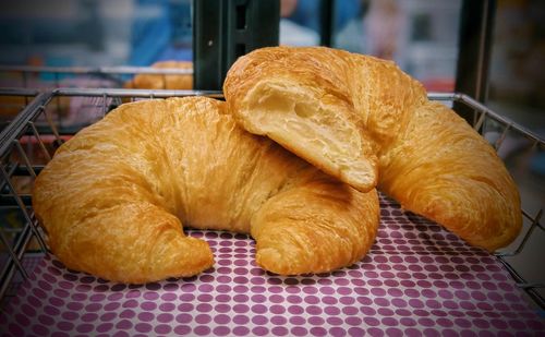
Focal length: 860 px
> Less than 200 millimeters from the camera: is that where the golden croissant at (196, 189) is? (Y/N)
N
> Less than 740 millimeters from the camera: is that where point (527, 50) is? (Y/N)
Y
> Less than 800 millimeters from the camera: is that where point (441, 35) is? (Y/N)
Y
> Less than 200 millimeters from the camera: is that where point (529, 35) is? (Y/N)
N
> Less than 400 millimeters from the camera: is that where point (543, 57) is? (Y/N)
Y
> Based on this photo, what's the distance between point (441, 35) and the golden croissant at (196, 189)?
about 207 millimeters
